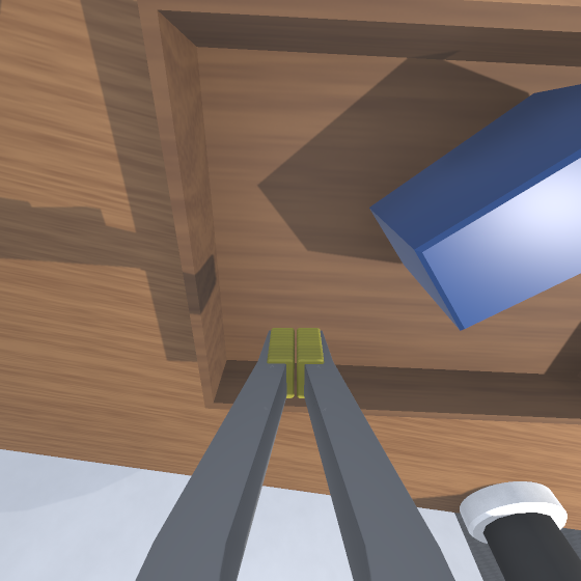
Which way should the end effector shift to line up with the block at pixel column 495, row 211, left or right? right
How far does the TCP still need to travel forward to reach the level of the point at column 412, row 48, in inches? 1.8 in
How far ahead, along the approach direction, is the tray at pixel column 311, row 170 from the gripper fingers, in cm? 6.0 cm
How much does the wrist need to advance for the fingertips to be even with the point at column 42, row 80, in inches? 2.5 in
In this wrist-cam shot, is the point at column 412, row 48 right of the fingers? yes
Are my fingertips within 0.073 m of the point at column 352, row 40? no
